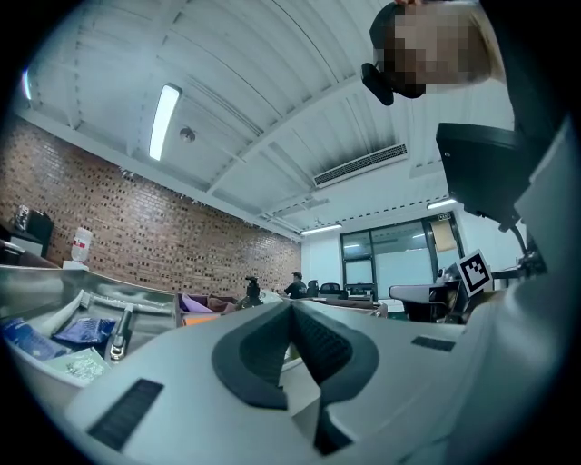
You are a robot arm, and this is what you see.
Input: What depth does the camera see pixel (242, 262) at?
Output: 3.702 meters, roughly.
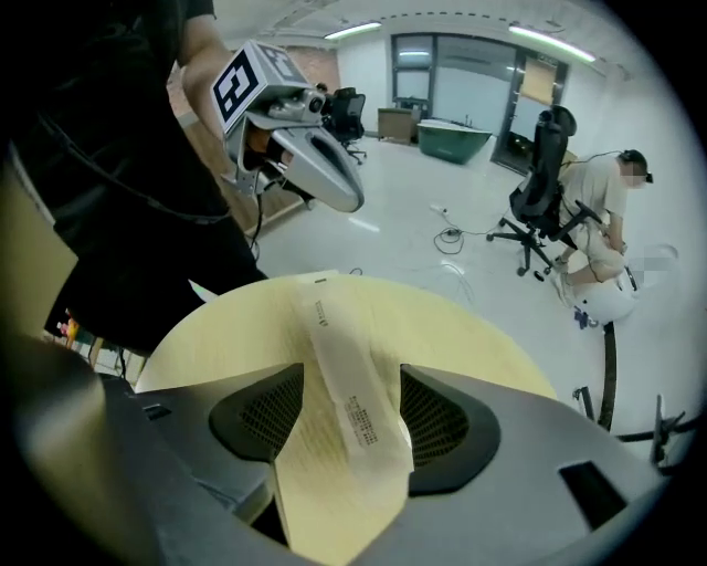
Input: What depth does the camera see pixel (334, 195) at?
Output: 0.174 meters, roughly.
